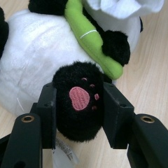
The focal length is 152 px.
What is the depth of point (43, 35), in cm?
12.7
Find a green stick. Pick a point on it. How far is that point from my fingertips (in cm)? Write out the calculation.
Where the fingertips would meet: at (77, 94), depth ≈ 11.4 cm
Green stick: at (87, 36), depth ≈ 12.6 cm
Forward = object depth - fingertip depth = 12.6 - 11.4 = 1.2 cm
Right of the fingertips ≈ 1.0 cm
Down from the fingertips ≈ -4.7 cm
Distance = √(forward² + right² + down²) = √(1.2² + 1.0² + (-4.7)²) = 5.0 cm
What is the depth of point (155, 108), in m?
0.201
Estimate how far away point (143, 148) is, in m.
0.058
